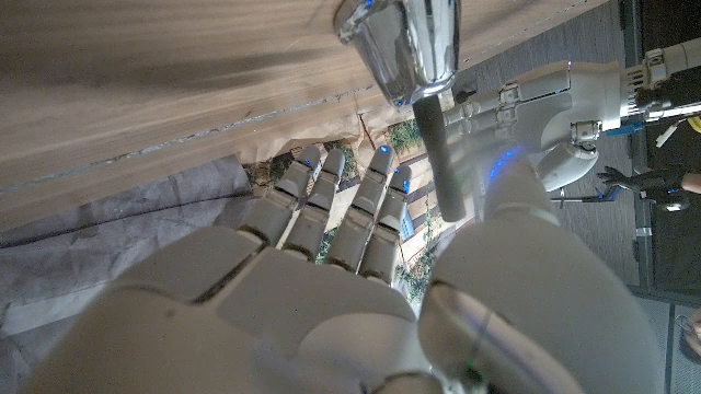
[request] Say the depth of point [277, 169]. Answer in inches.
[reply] 21.0 in.
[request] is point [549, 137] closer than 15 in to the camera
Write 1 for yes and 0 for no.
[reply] 1
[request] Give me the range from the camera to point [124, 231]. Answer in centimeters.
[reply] 40.4 cm.
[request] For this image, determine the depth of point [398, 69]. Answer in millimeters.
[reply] 124 mm.
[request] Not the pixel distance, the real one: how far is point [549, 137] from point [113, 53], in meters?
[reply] 0.363 m.
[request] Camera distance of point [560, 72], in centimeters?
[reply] 24.6 cm.
